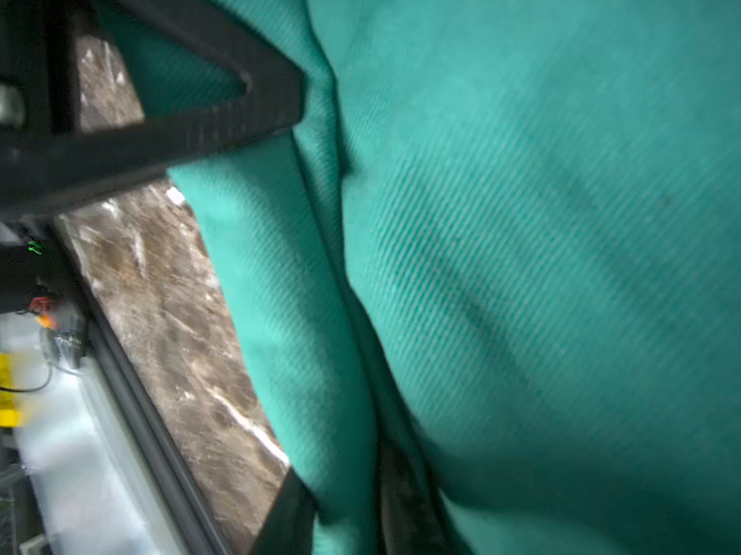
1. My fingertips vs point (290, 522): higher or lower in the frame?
higher
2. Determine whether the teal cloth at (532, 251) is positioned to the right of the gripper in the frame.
yep
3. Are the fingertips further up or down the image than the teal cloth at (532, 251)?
down
